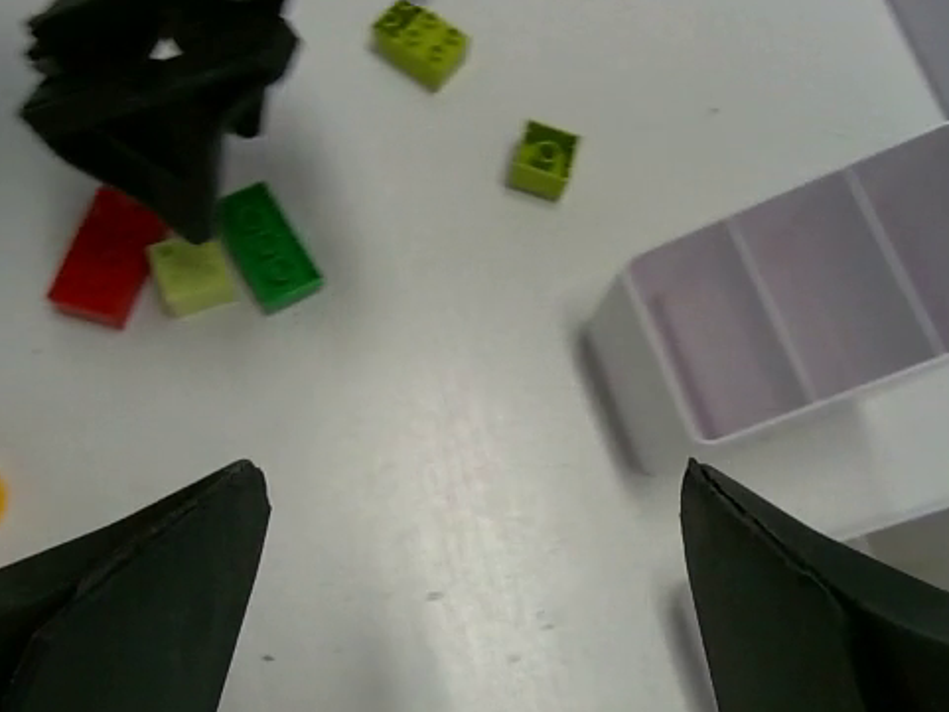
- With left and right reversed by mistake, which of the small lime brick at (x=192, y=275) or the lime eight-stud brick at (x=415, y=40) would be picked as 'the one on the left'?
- the lime eight-stud brick
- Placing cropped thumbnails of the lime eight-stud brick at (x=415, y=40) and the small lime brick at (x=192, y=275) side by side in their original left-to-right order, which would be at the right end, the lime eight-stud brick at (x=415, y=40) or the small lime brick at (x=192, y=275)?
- the lime eight-stud brick
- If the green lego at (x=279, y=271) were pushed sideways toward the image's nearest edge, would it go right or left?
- left
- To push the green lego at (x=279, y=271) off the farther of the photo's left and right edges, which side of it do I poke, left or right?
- left
